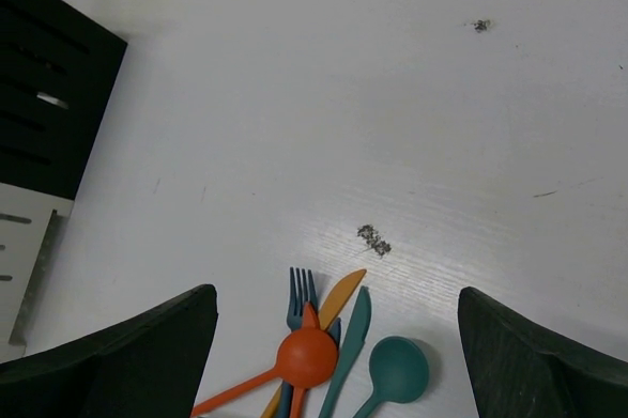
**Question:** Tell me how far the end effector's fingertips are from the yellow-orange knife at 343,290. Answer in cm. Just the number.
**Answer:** 15.4

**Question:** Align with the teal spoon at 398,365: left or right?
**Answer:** right

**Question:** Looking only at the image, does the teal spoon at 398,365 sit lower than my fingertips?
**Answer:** yes

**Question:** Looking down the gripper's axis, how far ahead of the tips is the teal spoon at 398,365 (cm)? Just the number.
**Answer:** 3.1

